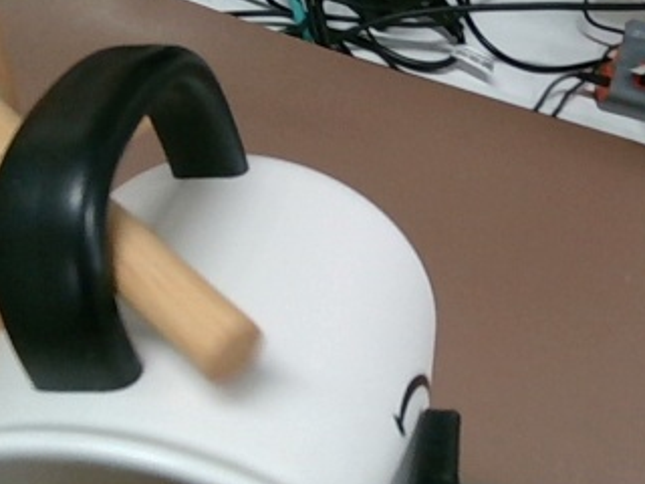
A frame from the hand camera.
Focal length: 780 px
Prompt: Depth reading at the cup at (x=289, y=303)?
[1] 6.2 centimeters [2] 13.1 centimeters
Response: [2]

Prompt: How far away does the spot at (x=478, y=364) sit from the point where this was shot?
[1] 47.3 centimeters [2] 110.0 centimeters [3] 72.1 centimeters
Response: [1]

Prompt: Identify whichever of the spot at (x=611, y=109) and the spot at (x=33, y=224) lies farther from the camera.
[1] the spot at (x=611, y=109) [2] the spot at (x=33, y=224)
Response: [1]

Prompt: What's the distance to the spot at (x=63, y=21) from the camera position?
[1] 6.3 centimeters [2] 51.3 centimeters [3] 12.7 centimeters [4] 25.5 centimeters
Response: [2]

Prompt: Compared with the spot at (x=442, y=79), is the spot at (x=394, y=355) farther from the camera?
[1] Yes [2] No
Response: [2]

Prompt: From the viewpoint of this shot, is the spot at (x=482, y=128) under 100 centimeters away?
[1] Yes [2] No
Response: [1]

